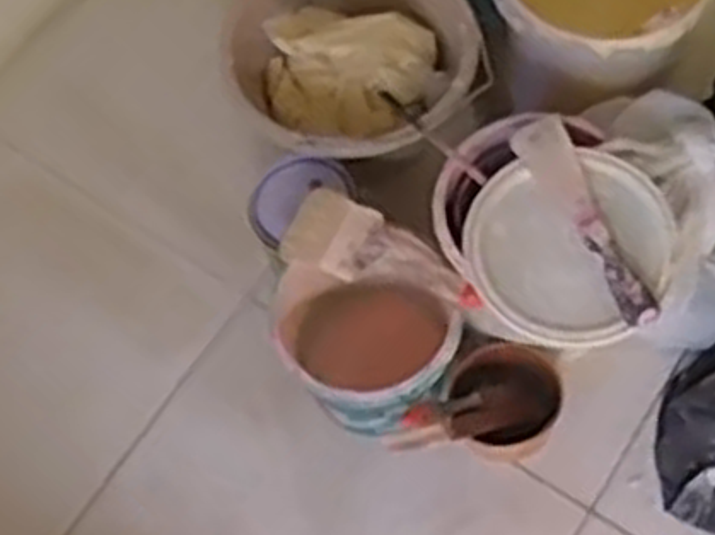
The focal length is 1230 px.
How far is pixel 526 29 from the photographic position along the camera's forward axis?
111.8cm

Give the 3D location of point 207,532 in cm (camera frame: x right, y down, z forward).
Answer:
(-13.7, 24.2, 113.7)

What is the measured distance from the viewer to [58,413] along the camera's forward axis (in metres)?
1.17

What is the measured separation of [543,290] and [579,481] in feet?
0.85

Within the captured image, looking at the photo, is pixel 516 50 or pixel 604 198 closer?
pixel 604 198

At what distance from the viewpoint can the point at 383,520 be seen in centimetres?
117.5

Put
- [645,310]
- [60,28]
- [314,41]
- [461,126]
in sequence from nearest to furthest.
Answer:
[645,310] → [314,41] → [461,126] → [60,28]

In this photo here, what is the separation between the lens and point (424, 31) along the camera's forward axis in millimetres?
1200

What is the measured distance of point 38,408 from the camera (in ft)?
3.83

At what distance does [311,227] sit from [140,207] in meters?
0.27

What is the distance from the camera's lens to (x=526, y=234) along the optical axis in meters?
1.02

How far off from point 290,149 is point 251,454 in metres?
0.29

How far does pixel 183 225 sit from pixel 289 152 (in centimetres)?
18.3

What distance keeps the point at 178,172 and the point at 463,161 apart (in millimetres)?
376

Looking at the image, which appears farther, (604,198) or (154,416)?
(154,416)

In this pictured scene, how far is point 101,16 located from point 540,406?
689 millimetres

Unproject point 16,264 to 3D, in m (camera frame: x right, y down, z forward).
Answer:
(-0.329, -0.003, 1.202)

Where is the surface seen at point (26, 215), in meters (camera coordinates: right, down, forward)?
(-0.329, -0.052, 1.234)

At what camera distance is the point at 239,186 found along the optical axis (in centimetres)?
129.7

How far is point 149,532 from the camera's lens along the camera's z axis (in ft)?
3.73

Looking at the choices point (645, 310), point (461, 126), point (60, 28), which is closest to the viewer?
point (645, 310)

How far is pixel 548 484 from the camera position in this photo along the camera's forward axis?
118.4 centimetres

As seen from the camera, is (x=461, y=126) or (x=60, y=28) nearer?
(x=461, y=126)
